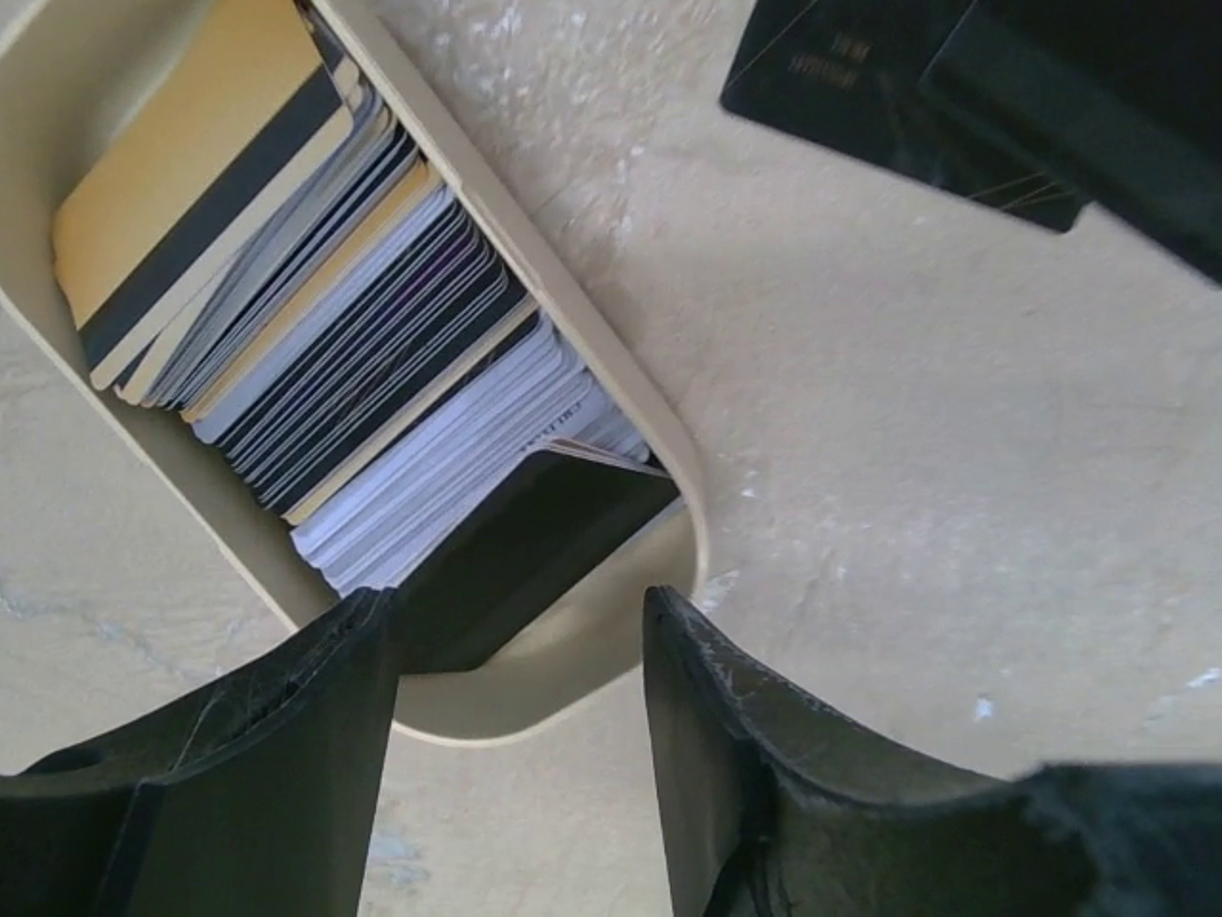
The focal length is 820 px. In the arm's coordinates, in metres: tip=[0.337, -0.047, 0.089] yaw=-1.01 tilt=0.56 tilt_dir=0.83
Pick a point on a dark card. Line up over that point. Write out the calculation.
Dark card: at (1177, 104)
Going straight down, the gripper lands at: (553, 534)
Error right in the picture: about 0.128 m
Error up in the picture: about 0.091 m
Picture right, in the arm's axes = (cos(yaw), sin(yaw)) = (cos(-1.01), sin(-1.01)) = (0.532, -0.847)
Picture up, in the arm's axes = (-sin(yaw), cos(yaw)) = (0.847, 0.532)
Move = error right * picture right + error up * picture up = 0.128 * (0.532, -0.847) + 0.091 * (0.847, 0.532) = (0.145, -0.060) m
Goal = tip + move = (0.337, -0.047) + (0.145, -0.060) = (0.482, -0.107) m
Distance to move = sqrt(0.145^2 + (-0.060)^2) = 0.157 m
Already lined up (within 0.02 m)? 0.157 >= 0.02, so no
